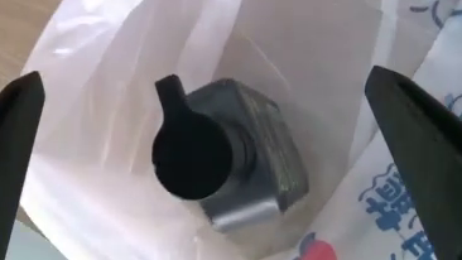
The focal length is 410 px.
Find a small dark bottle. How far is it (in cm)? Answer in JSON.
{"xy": [226, 158], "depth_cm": 13.6}
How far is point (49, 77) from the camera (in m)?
0.227
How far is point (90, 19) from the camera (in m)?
0.231
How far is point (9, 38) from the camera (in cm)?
36.4
